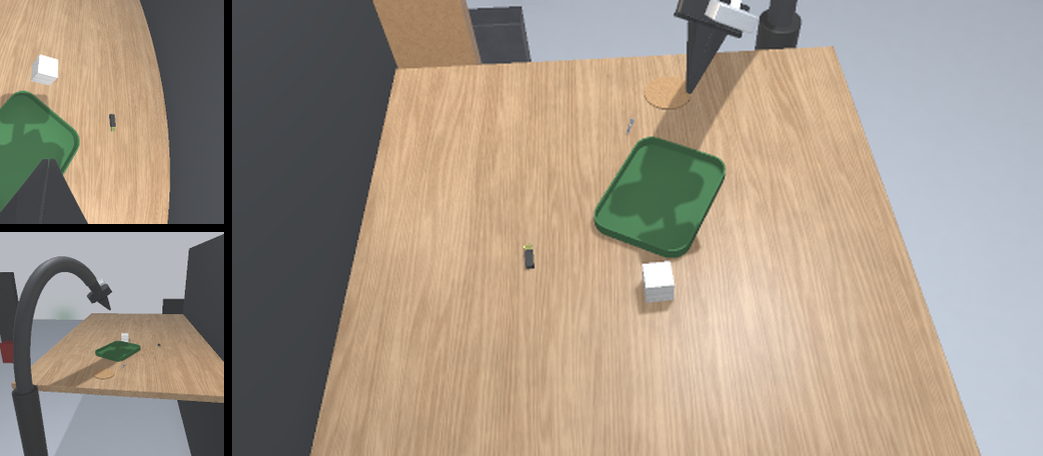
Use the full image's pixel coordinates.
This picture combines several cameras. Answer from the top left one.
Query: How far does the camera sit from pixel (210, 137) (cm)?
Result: 53.8 cm
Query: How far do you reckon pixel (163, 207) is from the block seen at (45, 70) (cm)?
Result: 57.1 cm
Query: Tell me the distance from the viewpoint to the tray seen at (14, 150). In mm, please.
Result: 294 mm
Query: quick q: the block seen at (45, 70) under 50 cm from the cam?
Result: yep
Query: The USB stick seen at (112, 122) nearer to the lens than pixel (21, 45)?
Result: nope
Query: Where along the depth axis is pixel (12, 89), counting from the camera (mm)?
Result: 320 mm
